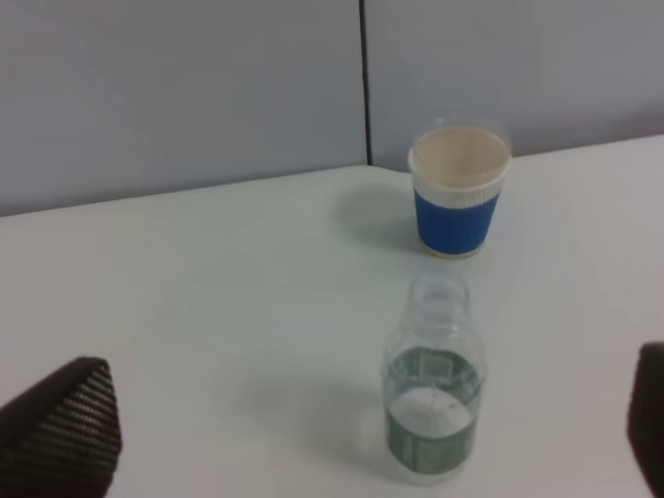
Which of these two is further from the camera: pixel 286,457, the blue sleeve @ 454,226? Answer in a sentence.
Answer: The blue sleeve @ 454,226 is farther.
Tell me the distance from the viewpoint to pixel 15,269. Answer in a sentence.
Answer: That's 55 centimeters.
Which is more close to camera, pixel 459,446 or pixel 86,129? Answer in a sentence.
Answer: Pixel 459,446 is the nearer one.
